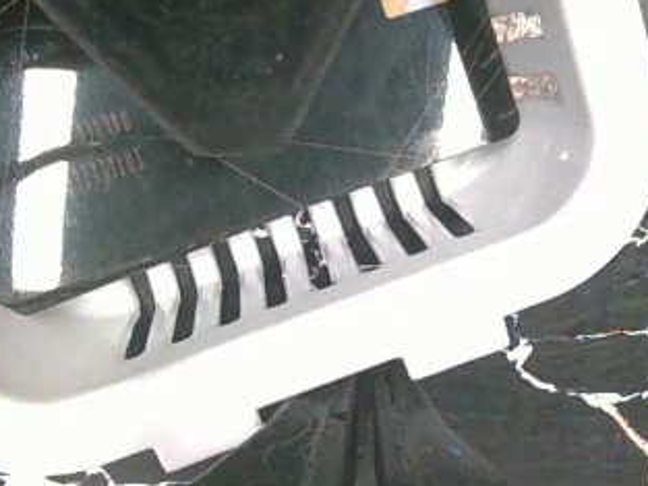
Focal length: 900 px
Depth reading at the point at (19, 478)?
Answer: The z-distance from the camera to the point at (19, 478) is 160 mm.
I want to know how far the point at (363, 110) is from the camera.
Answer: In camera coordinates, the point at (363, 110) has a depth of 141 mm.
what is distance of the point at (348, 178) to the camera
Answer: In camera coordinates, the point at (348, 178) has a depth of 143 mm.
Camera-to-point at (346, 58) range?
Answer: The estimated depth of the point at (346, 58) from the camera is 140 mm.
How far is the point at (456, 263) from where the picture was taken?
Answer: In this image, the depth of the point at (456, 263) is roughly 119 mm.
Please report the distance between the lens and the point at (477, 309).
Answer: The depth of the point at (477, 309) is 119 mm.
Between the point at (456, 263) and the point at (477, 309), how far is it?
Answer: Between the point at (477, 309) and the point at (456, 263), the distance is 7 mm.
